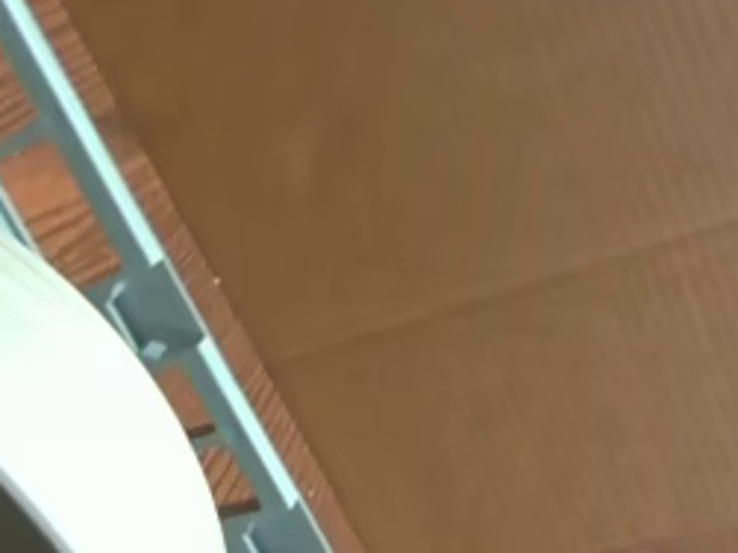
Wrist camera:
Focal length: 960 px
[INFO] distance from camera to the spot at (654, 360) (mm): 496
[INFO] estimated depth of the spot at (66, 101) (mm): 261
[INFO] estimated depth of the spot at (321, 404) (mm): 544
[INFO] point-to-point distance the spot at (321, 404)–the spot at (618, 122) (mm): 218
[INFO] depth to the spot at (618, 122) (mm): 451
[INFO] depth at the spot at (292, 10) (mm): 455
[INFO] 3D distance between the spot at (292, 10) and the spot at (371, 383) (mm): 204
